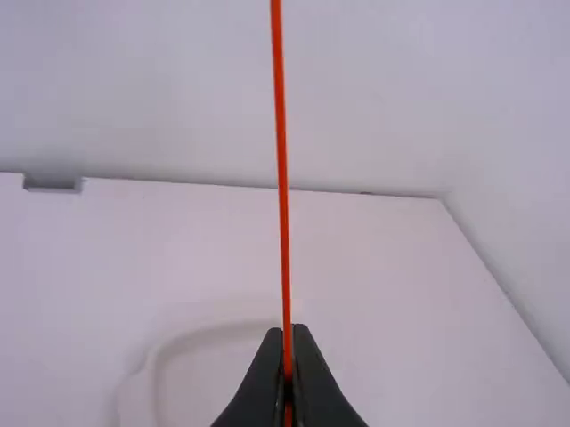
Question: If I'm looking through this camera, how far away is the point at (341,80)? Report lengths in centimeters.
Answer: around 52.6 centimeters

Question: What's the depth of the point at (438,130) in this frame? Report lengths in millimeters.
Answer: around 684 millimeters

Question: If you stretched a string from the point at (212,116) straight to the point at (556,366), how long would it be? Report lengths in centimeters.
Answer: around 76.1 centimeters

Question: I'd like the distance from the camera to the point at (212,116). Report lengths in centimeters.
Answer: around 50.6 centimeters

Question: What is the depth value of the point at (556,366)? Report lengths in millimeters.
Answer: around 650 millimeters

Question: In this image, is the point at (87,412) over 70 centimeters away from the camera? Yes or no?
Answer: no

